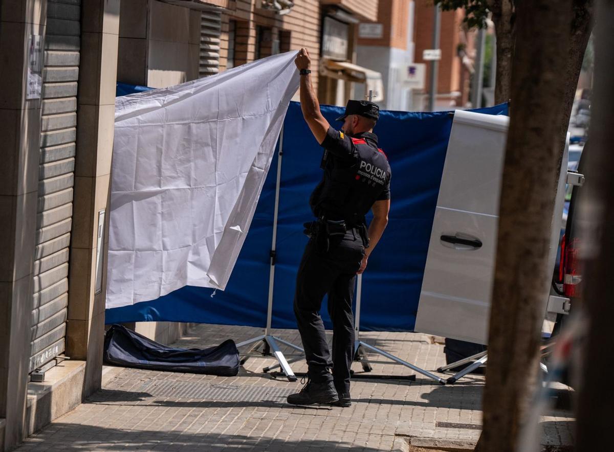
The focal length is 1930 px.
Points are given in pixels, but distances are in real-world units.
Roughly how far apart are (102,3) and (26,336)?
2549 mm

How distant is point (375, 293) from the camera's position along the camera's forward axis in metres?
15.9

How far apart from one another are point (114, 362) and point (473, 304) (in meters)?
2.79

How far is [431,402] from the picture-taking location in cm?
1421

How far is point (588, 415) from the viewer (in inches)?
191

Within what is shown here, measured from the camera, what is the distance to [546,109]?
23.0 feet

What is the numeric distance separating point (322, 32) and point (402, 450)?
29028mm

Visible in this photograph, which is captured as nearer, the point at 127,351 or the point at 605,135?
the point at 605,135

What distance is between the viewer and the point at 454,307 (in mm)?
14924

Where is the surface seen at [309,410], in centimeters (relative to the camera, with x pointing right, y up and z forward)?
(2, -127, 1324)

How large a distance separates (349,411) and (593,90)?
316 inches

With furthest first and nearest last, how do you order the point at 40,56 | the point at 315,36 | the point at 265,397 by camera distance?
the point at 315,36 → the point at 265,397 → the point at 40,56

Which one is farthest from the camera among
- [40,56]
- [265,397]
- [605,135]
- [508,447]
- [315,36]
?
[315,36]

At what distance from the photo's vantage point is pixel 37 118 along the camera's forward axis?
1062 centimetres

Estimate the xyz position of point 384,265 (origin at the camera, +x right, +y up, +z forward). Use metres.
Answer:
(0.63, -0.32, 15.83)

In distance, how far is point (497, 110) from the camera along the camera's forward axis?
15395 mm

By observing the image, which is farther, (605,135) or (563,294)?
(563,294)

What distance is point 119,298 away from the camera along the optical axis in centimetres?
1377

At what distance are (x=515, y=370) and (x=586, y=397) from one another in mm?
2396

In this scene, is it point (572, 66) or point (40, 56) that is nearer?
point (40, 56)

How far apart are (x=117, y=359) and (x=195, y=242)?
131cm

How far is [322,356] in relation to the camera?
13226 mm

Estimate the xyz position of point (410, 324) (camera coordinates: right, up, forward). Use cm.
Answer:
(85, -81, 1585)
